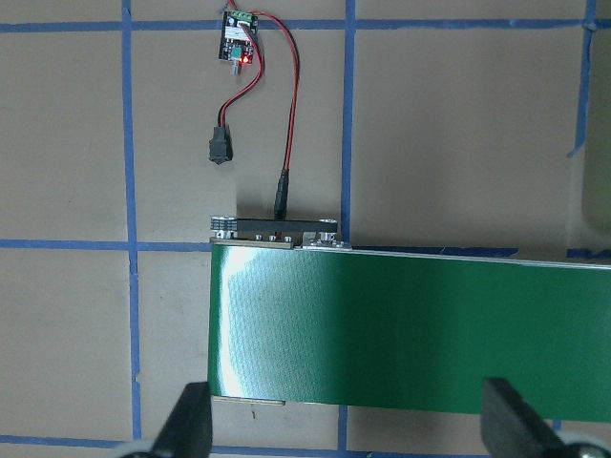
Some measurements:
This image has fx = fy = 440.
Straight-line distance, the point at column 402, row 21 to the point at column 319, row 222 in centimeters?

22.8 centimetres

How far is the point at column 262, row 137 from the point at column 455, row 372 in centimeters?

30.8 centimetres

how far is the point at column 278, row 388 from the point at column 284, row 130 in real life
(in centimeters)

26.6 centimetres

